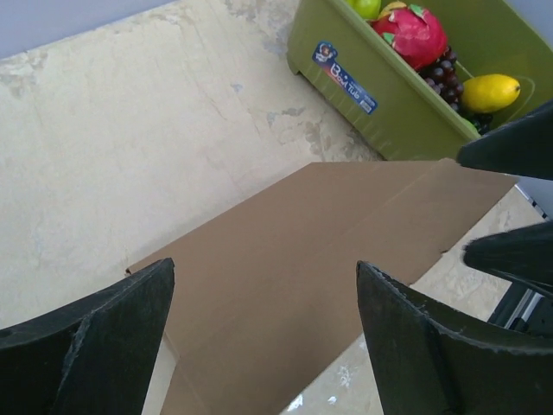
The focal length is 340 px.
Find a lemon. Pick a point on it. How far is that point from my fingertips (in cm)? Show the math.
Where the fingertips would meet: pixel (263, 266), depth ≈ 14.8 cm
Lemon: pixel (488, 92), depth ≈ 52.3 cm
Ahead = object depth - fingertip depth = 52.3 - 14.8 = 37.5 cm
Right of the fingertips ≈ 33.2 cm
Down from the fingertips ≈ -20.8 cm
Straight-line distance = √(ahead² + right² + down²) = √(37.5² + 33.2² + (-20.8)²) = 54.2 cm
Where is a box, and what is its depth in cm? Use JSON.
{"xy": [263, 315], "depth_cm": 21.1}
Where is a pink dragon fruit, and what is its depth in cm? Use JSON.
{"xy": [411, 29], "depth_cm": 49.7}
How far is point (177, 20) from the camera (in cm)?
52.2
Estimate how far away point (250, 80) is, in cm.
52.5
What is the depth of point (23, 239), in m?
0.366
